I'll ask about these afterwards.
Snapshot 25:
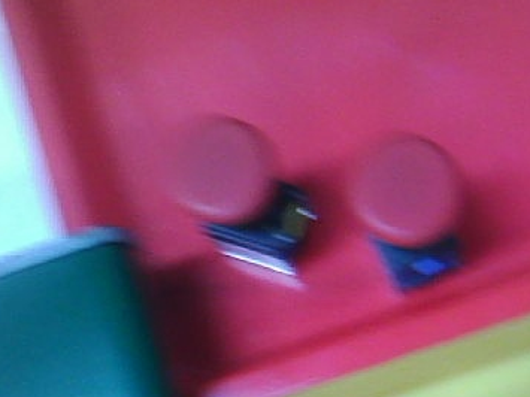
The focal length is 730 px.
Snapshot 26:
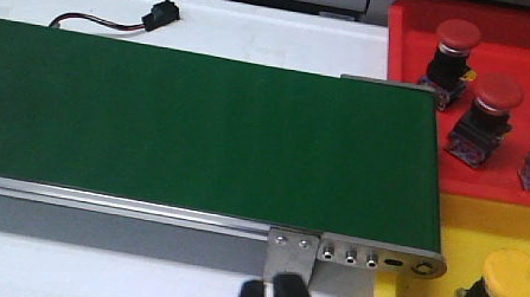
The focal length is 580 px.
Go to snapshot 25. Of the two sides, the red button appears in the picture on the right.
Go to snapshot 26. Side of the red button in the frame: right.
